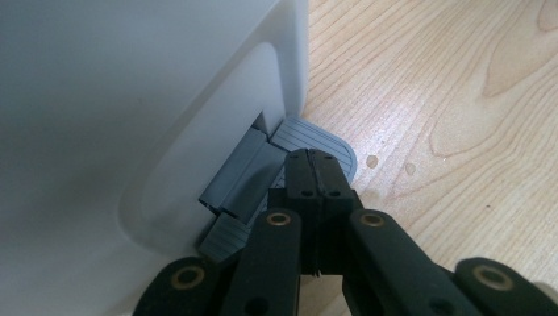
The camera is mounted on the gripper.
- Distance of the grey pedal near x=342, y=149 from the lens in meters?
- Roughly 0.119 metres from the viewpoint.
- Is the spot at pixel x=359, y=286 less than 0.05 metres out from the lens? (Y/N)
- N.
- So which is further, the spot at pixel x=259, y=91 or the spot at pixel x=380, y=238?
- The spot at pixel x=259, y=91, I'd say.
- What's the depth to the spot at pixel x=382, y=124 in meters?
- Around 0.134 metres.
- Please report the distance between the lens and the spot at pixel x=338, y=240. Answer in meters.
- Roughly 0.077 metres from the viewpoint.
